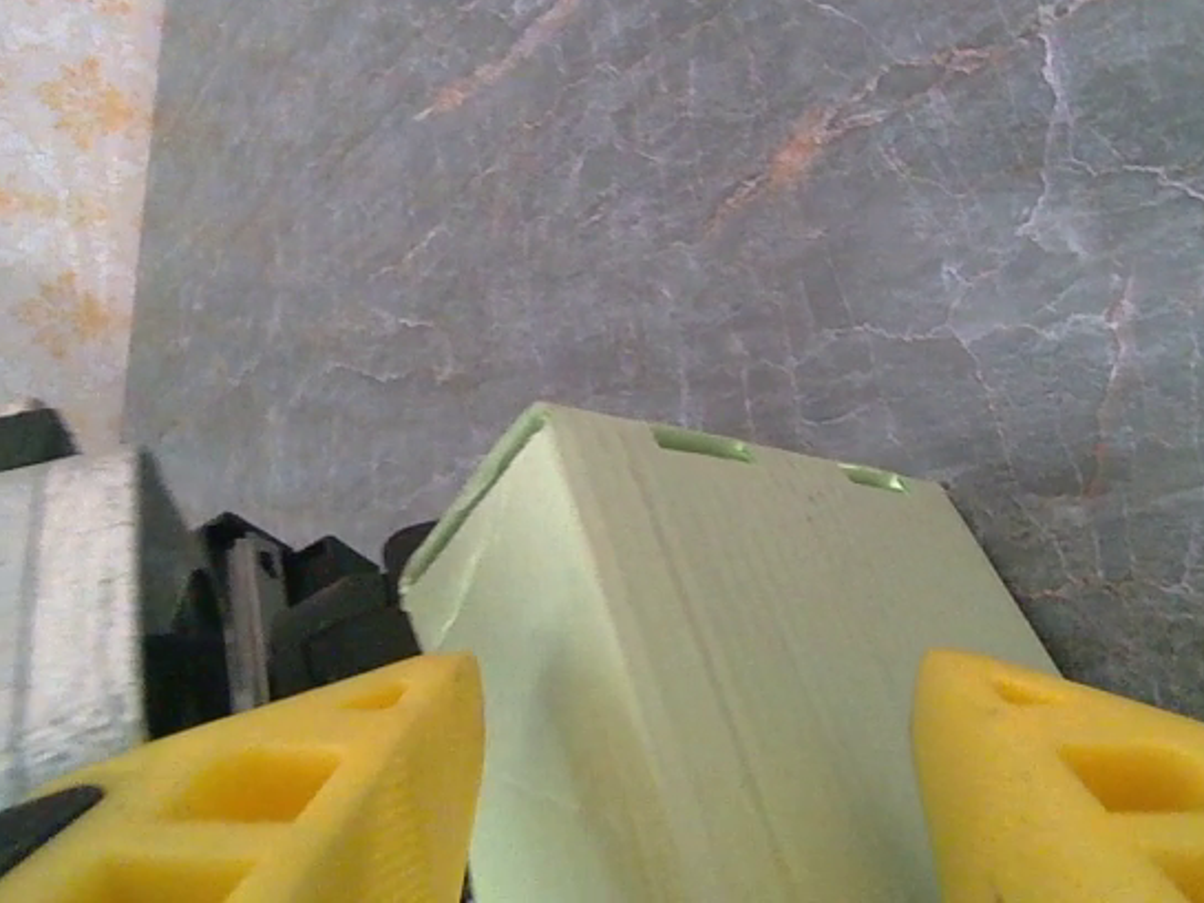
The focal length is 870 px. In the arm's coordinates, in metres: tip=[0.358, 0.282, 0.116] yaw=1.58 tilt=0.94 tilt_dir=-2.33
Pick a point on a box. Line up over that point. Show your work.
Box: at (696, 614)
Going straight down, the gripper lands at: (854, 652)
Gap right in the picture ≈ -0.004 m
Gap up in the picture ≈ 0.007 m
Picture right, in the arm's axes = (cos(yaw), sin(yaw)) = (cos(1.58), sin(1.58)) = (-0.009, 1.000)
Picture up, in the arm's axes = (-sin(yaw), cos(yaw)) = (-1.000, -0.009)
Move = gap right * picture right + gap up * picture up = -0.004 * (-0.009, 1.000) + 0.007 * (-1.000, -0.009) = (-0.007, -0.004) m
New position = tip + move = (0.358, 0.282) + (-0.007, -0.004) = (0.351, 0.278) m
Length of the move = sqrt((-0.007)^2 + (-0.004)^2) = 0.008 m
Lined up already (within 0.02 m)? 0.008 < 0.02, so yes
